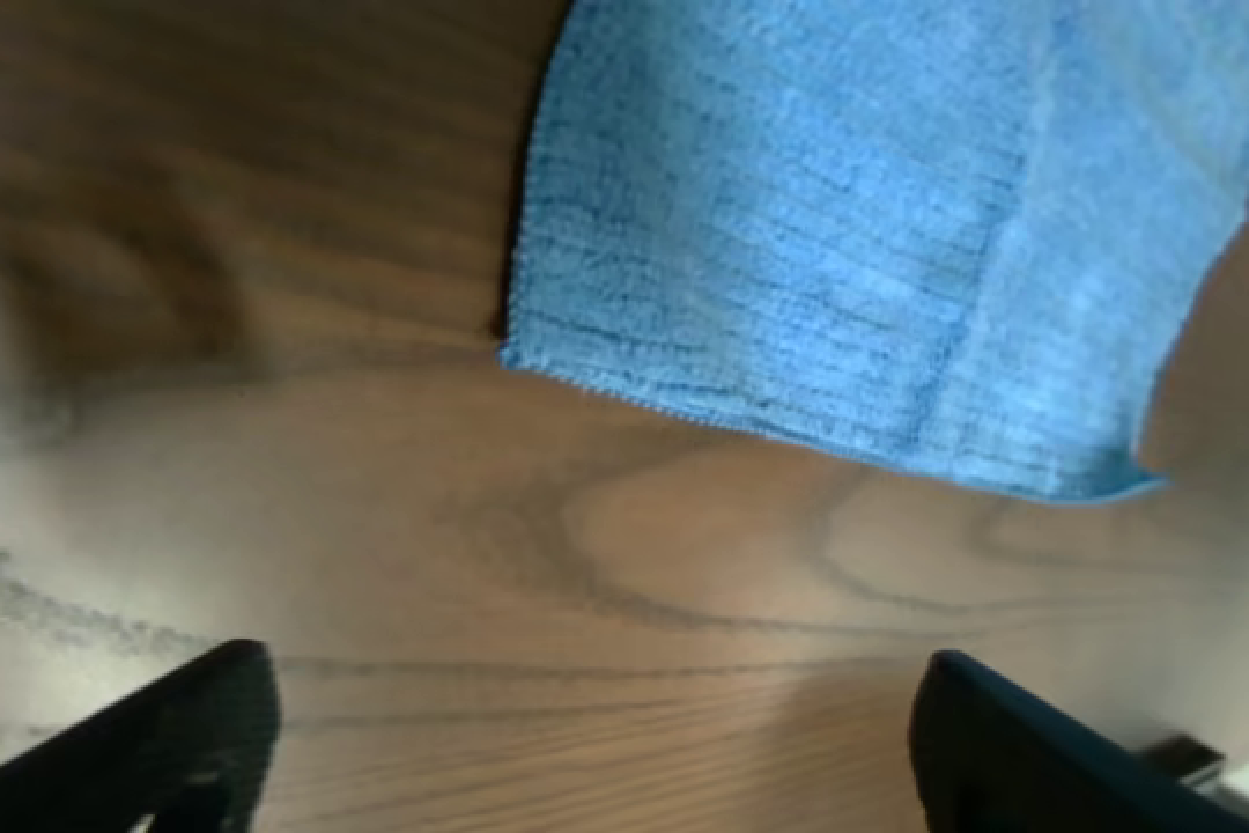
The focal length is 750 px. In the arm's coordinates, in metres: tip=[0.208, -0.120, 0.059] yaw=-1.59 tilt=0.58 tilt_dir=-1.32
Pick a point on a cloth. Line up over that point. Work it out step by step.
Cloth: pixel (884, 204)
Where the gripper would land: (396, 490)
Gap right in the image ≈ 0.133 m
Gap up in the image ≈ 0.055 m
Image right, in the arm's axes = (cos(yaw), sin(yaw)) = (cos(-1.59), sin(-1.59)) = (-0.019, -1.000)
Image up, in the arm's axes = (-sin(yaw), cos(yaw)) = (1.000, -0.019)
Move = gap right × image right + gap up × image up = 0.133 × (-0.019, -1.000) + 0.055 × (1.000, -0.019) = (0.052, -0.134) m
New position = tip + move = (0.208, -0.120) + (0.052, -0.134) = (0.260, -0.254) m
Length of the move = √(0.052² + (-0.134)²) = 0.144 m
Lined up already (within 0.02 m)? 0.144 ≥ 0.02, so no
